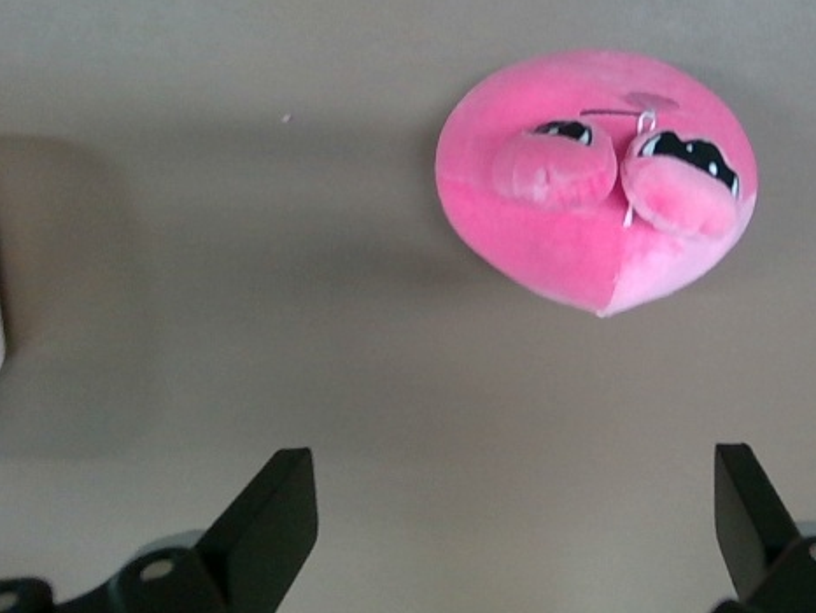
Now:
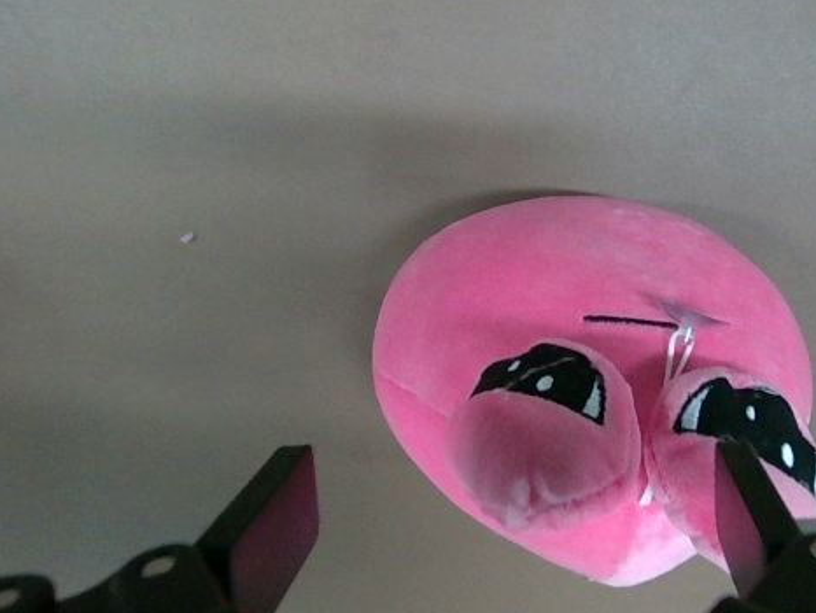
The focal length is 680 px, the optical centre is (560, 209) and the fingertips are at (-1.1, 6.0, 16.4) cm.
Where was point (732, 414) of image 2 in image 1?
[677, 148]
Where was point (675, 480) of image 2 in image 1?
[638, 182]
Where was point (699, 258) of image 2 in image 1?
[663, 79]
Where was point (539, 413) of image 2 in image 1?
[550, 140]
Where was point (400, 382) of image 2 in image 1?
[457, 177]
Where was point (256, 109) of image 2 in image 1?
[329, 14]
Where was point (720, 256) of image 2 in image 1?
[679, 79]
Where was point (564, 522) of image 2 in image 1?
[568, 195]
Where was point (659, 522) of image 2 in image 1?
[639, 238]
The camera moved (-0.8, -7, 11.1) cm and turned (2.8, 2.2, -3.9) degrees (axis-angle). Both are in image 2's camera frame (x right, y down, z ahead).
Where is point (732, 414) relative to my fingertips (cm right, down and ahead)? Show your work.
Same point in image 1: (677, 148)
Lens distortion: small
With the camera's turn undone = (677, 148) rotated by (-2.8, -2.2, 3.9) degrees = (653, 189)
Shift in y = 189 - 414 = -225 px
Pixels from centre = 189 - 209 = -20 px
Depth = (focal length × move down - pixels from centre × move ahead) / shift = (680 × (-7) - (-20) × 11.1) / (-225) = (-4760 - (-222)) / (-225) = -4538 / (-225) = 20.2 cm
Right of the camera = (x - centre x) × depth / focal length = (732 - 560) × 20.2 / 680 = 5.1 cm
Down from the camera = (y - centre y) × depth / focal length = (414 - 209) × 20.2 / 680 = 6.1 cm
Offset = (right, down, depth) - fingertips = (5.1, 6.1, 20.2) - (-1.1, 6.0, 16.4) = (6.2, 0.1, 3.8) cm
If I closed now, would that point be between the fingertips? no
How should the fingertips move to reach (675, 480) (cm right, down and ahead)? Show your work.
Same point in image 1: (638, 182)
Lens distortion: small
With the camera's turn undone = (638, 182) rotated by (-2.8, -2.2, 3.9) degrees = (612, 220)
Shift in y = 220 - 480 = -260 px
Pixels from centre = 220 - 209 = 11 px
Depth = (focal length × move down - pixels from centre × move ahead) / shift = (680 × (-7) - 11 × 11.1) / (-260) = (-4760 - 122.1) / (-260) = -4882.1 / (-260) = 18.8 cm
Right of the camera = (x - centre x) × depth / focal length = (675 - 560) × 18.8 / 680 = 3.2 cm
Down from the camera = (y - centre y) × depth / focal length = (480 - 209) × 18.8 / 680 = 7.5 cm
Offset = (right, down, depth) - fingertips = (3.2, 7.5, 18.8) - (-1.1, 6.0, 16.4) = (4.3, 1.5, 2.4) cm
If I closed now, would that point be between the fingertips? no
